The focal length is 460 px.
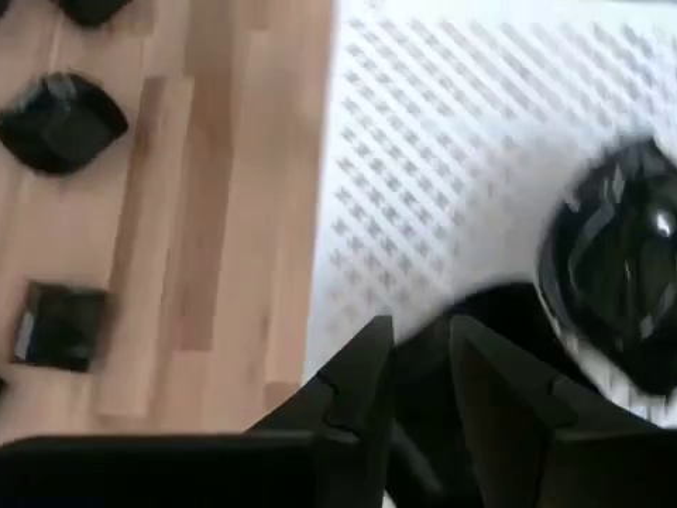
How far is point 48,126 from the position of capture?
1.251 ft

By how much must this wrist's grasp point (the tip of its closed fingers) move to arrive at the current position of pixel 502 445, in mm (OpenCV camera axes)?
(5, 12, -37)

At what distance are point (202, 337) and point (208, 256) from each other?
2.51 inches

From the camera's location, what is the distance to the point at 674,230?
0.175m

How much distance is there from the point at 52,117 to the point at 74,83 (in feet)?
0.106

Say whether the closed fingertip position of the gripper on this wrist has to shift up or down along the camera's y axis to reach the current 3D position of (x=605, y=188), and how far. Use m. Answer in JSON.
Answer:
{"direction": "up", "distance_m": 0.047}

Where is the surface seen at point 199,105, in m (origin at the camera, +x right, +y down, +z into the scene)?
(-0.117, -0.127, 0.401)

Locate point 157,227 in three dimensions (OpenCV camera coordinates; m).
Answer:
(-0.145, -0.021, 0.383)

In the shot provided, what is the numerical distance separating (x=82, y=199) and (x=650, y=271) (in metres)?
0.406

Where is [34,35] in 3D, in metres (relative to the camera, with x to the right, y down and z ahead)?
(-0.271, -0.195, 0.433)

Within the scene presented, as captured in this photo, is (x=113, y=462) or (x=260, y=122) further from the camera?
(x=260, y=122)

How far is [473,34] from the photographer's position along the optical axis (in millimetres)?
234

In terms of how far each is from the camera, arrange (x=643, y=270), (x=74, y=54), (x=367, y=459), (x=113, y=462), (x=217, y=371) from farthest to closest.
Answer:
(x=74, y=54), (x=217, y=371), (x=643, y=270), (x=367, y=459), (x=113, y=462)

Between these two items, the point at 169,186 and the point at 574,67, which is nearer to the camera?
the point at 574,67

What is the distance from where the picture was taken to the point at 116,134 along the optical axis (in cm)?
38.3

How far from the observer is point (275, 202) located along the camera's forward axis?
0.375 m

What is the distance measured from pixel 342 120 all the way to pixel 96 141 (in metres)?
0.249

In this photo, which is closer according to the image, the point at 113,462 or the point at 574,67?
the point at 113,462

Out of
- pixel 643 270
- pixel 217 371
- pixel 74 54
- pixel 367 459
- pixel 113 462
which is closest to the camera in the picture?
pixel 113 462

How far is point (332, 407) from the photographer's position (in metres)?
0.064

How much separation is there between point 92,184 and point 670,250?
16.13 inches

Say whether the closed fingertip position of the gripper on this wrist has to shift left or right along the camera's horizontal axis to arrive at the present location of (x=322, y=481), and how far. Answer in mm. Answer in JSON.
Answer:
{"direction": "left", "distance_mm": 23}

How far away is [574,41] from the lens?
0.741 ft

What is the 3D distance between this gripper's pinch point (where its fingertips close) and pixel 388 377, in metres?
0.027

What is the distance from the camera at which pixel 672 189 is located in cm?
17.9

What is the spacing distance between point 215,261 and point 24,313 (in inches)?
5.70

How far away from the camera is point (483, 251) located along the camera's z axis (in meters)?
0.210
